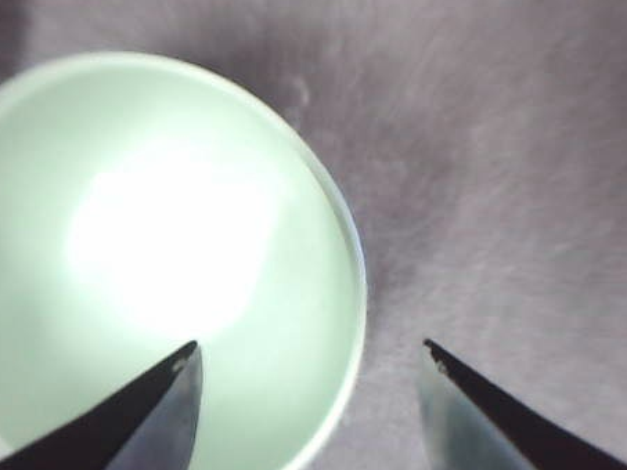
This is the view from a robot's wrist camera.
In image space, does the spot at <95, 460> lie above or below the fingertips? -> below
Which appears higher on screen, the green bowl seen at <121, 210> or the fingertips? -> the green bowl seen at <121, 210>
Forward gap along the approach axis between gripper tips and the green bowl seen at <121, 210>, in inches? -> around 4.1 inches
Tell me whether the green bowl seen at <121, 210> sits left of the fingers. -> yes
